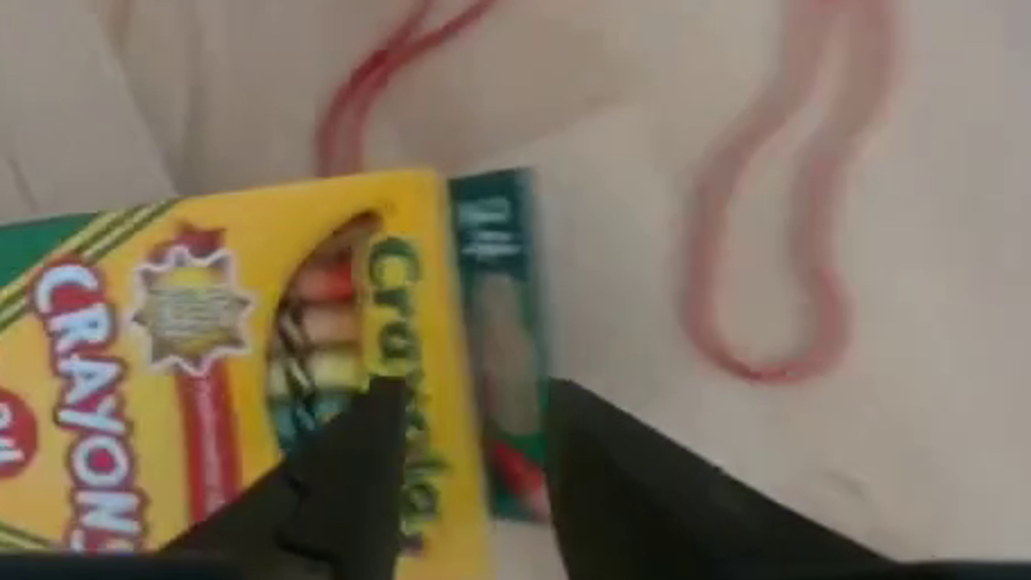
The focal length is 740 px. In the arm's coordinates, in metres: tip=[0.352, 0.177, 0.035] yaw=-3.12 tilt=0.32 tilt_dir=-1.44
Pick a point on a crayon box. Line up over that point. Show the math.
Crayon box: pixel (148, 336)
Spot straight below the gripper: (484, 393)
Gap right in the image ≈ -0.055 m
Gap up in the image ≈ 0.009 m
Image right, in the arm's axes = (cos(yaw), sin(yaw)) = (cos(-3.12), sin(-3.12)) = (-1.000, -0.022)
Image up, in the arm's axes = (-sin(yaw), cos(yaw)) = (0.022, -1.000)
Move = gap right × image right + gap up × image up = -0.055 × (-1.000, -0.022) + 0.009 × (0.022, -1.000) = (0.055, -0.008) m
Goal = tip + move = (0.352, 0.177) + (0.055, -0.008) = (0.407, 0.169) m
Distance to move = √(0.055² + (-0.008)²) = 0.056 m
Lined up before moving (within 0.02 m)? 0.056 ≥ 0.02, so no
